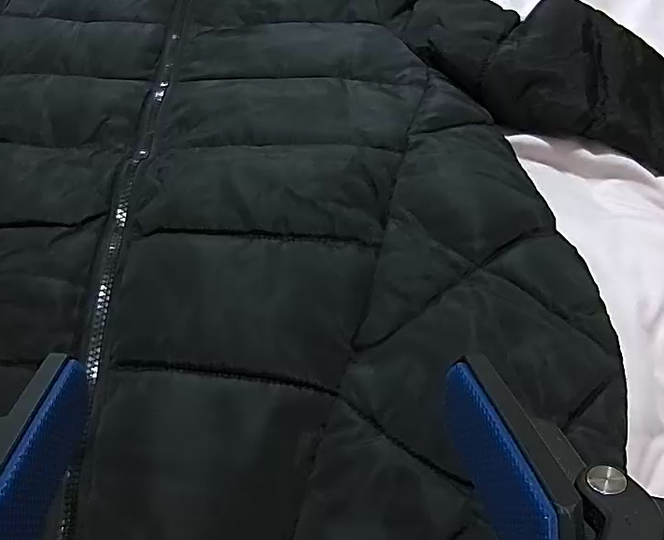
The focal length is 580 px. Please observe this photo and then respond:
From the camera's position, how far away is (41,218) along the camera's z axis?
28.4 cm

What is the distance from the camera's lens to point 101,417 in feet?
0.757

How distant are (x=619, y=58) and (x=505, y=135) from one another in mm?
131

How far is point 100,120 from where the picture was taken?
342mm

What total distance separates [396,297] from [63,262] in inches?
6.61

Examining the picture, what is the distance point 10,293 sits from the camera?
25.7 centimetres

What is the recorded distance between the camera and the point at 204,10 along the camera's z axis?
433 millimetres

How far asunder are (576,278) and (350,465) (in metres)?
0.147

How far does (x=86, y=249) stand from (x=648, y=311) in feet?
1.071

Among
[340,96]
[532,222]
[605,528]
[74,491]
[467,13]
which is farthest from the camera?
[467,13]

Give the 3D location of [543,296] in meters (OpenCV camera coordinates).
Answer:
(0.104, 0.014, 0.267)

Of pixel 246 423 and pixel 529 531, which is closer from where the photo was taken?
pixel 529 531

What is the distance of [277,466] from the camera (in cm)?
23.0

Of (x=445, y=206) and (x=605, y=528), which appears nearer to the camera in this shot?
(x=605, y=528)

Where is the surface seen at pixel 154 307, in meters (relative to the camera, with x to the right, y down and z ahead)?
(-0.083, 0.019, 0.261)

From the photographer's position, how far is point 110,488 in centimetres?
21.4

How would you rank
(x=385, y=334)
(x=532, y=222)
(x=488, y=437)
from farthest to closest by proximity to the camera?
(x=532, y=222) → (x=385, y=334) → (x=488, y=437)

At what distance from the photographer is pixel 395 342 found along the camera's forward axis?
26.2 cm

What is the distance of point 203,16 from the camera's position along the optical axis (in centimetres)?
42.9

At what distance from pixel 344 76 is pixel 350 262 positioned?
0.167 meters

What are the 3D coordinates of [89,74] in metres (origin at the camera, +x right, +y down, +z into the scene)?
(-0.173, -0.139, 0.367)

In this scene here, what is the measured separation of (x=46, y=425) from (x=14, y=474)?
0.016 meters

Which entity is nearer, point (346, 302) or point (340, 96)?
point (346, 302)
